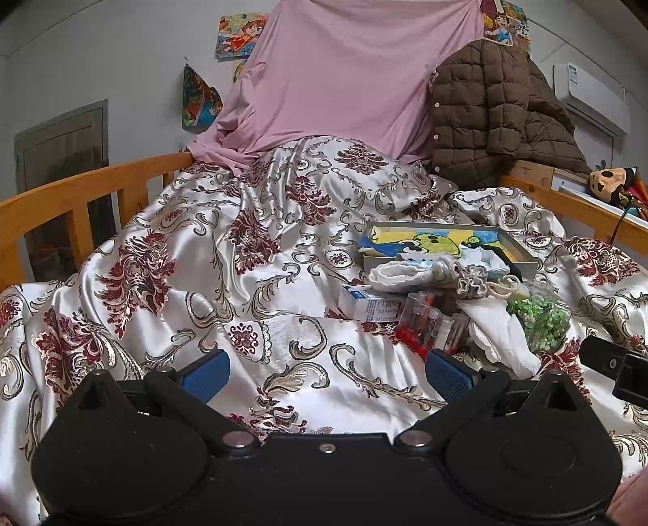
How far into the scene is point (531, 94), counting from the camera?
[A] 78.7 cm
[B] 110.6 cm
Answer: A
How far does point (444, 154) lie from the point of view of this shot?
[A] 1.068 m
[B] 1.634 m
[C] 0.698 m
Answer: A
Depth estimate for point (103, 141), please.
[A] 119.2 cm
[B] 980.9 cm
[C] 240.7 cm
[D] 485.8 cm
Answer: A
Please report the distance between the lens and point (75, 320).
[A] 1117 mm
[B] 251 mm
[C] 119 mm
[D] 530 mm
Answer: B
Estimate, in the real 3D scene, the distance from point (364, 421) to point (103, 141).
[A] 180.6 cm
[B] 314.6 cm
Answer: A
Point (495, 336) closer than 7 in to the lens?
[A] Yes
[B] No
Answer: B
